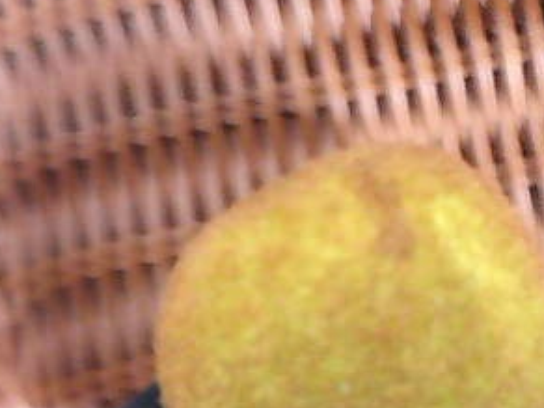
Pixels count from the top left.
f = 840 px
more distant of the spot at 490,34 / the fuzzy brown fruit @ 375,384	The spot at 490,34
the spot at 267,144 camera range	6.0 inches
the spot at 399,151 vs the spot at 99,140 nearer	The spot at 399,151
